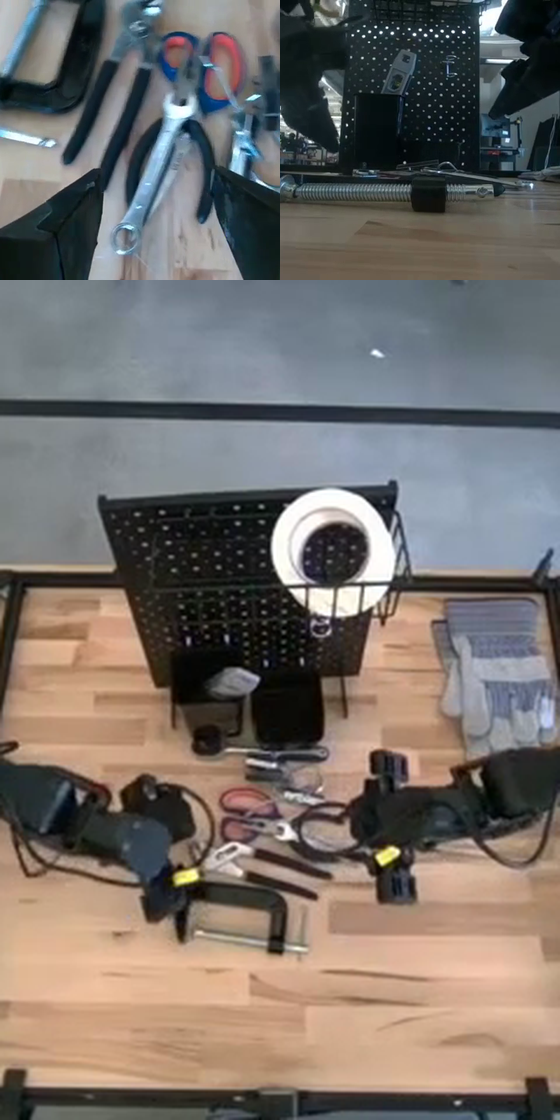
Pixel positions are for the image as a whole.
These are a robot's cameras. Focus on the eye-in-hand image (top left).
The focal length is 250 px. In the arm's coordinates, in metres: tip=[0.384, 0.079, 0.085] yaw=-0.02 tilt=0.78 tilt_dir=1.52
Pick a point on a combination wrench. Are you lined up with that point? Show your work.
Combination wrench: pixel (155, 185)
Going straight down, the gripper lands at: (142, 209)
Error right in the picture ≈ 0.010 m
Error up in the picture ≈ 0.017 m
Picture right, in the arm's axes = (cos(yaw), sin(yaw)) = (cos(-0.02), sin(-0.02)) = (1.000, -0.020)
Picture up, in the arm's axes = (-sin(yaw), cos(yaw)) = (0.020, 1.000)
Move = error right × picture right + error up × picture up = 0.010 × (1.000, -0.020) + 0.017 × (0.020, 1.000) = (0.010, 0.017) m
New position = tip + move = (0.384, 0.079) + (0.010, 0.017) = (0.394, 0.096) m
Length of the move = √(0.010² + 0.017²) = 0.01972 m
Lined up (within 0.02 m)? 0.01972 < 0.02, so yes
